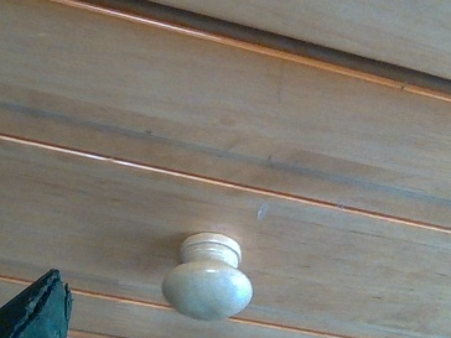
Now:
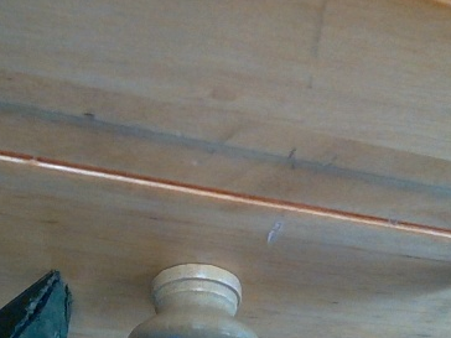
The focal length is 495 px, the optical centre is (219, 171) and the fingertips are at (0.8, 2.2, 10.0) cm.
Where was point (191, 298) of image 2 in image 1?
[205, 254]
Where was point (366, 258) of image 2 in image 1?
[325, 232]
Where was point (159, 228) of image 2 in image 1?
[186, 206]
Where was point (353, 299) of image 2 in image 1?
[320, 264]
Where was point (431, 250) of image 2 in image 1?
[369, 227]
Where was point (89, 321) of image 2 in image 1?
[134, 276]
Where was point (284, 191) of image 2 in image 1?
[267, 182]
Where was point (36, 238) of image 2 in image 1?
[105, 210]
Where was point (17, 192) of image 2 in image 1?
[99, 179]
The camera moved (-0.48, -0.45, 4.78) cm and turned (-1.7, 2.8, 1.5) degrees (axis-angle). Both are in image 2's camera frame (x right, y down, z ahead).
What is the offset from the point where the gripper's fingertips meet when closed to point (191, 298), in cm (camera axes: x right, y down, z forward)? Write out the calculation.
Same point in image 1: (205, 254)
Lens distortion: small
With the camera's turn undone = (205, 254) rotated by (1.7, -2.8, -1.5) degrees = (183, 240)
Disparity in y = 240 − 298 = -58 px
Pixels from centre = 240 − 171 = 69 px
Depth = (focal length × move down − pixels from centre × move ahead) ÷ disparity = (495 × (-0.45) − 69 × 4.78) ÷ (-58) = (-222.75 − 329.82) ÷ (-58) = -552.57 ÷ (-58) = 9.5 cm
Right of the camera = (x − centre x) × depth ÷ focal length = (191 − 219) × 9.5 ÷ 495 = -0.5 cm
Down from the camera = (y − centre y) × depth ÷ focal length = (298 − 171) × 9.5 ÷ 495 = 2.4 cm
Offset = (right, down, depth) − fingertips = (-0.5, 2.4, 9.5) − (0.8, 2.2, 10.0) = (-1.3, 0.2, -0.5) cm
Between the fingers? yes
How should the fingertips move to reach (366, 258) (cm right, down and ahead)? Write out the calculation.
Same point in image 1: (325, 232)
Lens distortion: small
With the camera's turn undone = (325, 232) rotated by (1.7, -2.8, -1.5) degrees = (301, 214)
Disparity in x = 301 − 366 = -65 px
Pixels from centre = 301 − 219 = 82 px
Depth = (focal length × move right − pixels from centre × move ahead) ÷ disparity = (495 × (-0.48) − 82 × 4.78) ÷ (-65) = (-237.6 − 391.96) ÷ (-65) = -629.56 ÷ (-65) = 9.7 cm
Right of the camera = (x − centre x) × depth ÷ focal length = (366 − 219) × 9.7 ÷ 495 = 2.9 cm
Down from the camera = (y − centre y) × depth ÷ focal length = (258 − 171) × 9.7 ÷ 495 = 1.7 cm
Offset = (right, down, depth) − fingertips = (2.9, 1.7, 9.7) − (0.8, 2.2, 10.0) = (2.1, -0.5, -0.3) cm
Between the fingers? maybe
